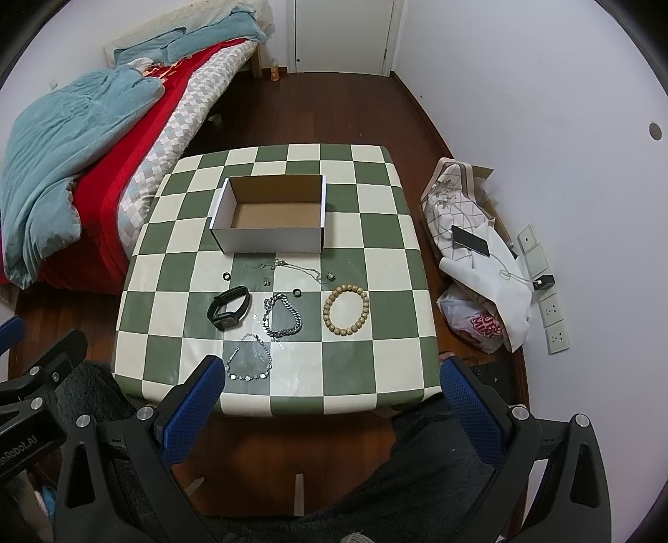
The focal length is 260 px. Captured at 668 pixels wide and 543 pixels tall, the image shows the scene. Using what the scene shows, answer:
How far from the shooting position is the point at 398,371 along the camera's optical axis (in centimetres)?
35.4

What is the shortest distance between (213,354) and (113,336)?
31.52 inches

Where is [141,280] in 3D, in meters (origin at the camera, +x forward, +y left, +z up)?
(0.388, 0.359, 0.006)

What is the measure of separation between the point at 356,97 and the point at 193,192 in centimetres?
160.8

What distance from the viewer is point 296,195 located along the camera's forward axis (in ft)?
1.49

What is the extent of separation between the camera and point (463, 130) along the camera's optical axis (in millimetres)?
991

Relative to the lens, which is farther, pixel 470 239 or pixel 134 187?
pixel 470 239

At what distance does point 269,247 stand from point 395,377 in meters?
0.28

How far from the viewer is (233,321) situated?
35.5 centimetres

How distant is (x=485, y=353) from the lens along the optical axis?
784 mm

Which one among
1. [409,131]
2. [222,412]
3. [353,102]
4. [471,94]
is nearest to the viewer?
[222,412]

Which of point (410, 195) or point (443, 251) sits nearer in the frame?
point (443, 251)

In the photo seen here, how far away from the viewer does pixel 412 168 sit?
1.19 m

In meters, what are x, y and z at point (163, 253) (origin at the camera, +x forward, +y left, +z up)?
(0.414, 0.321, 0.057)

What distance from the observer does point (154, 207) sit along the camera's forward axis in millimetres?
461

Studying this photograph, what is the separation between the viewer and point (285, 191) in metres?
0.45

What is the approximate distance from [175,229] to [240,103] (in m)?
1.58

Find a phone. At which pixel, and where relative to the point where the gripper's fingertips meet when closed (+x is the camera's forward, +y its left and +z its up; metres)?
[471,241], offset (0.623, -0.458, 0.175)
